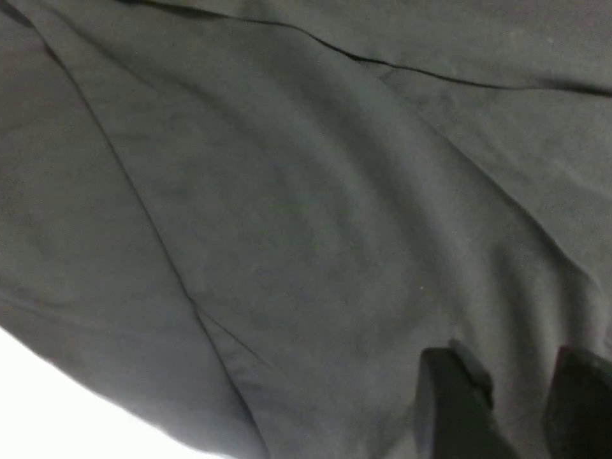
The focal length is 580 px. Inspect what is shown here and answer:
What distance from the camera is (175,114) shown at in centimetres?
34.7

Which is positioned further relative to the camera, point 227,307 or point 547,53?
point 547,53

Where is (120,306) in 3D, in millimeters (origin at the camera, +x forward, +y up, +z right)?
(321, -43, -104)

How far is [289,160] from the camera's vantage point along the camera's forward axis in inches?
13.36

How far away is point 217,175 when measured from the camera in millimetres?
338

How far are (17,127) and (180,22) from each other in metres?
0.12

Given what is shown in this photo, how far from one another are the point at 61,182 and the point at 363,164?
0.18m

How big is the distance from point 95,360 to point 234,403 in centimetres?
8.1

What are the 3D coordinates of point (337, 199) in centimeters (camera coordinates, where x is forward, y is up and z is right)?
(33.3, 1.7, 1.8)

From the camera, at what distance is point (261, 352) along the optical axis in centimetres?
31.2

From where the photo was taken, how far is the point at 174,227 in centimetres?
33.0

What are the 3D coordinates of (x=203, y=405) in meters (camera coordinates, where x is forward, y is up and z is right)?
(0.306, -0.094, -0.055)

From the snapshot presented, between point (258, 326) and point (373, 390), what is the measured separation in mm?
70

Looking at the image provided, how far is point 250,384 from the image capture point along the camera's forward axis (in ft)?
1.01

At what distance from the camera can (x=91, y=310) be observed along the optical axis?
32.1cm

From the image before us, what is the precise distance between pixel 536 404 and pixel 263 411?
0.14m

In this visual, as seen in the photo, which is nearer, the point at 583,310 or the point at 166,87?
the point at 583,310

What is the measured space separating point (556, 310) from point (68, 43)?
32.7 cm

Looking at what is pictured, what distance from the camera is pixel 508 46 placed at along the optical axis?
13.96 inches

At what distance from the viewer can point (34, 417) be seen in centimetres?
31.0
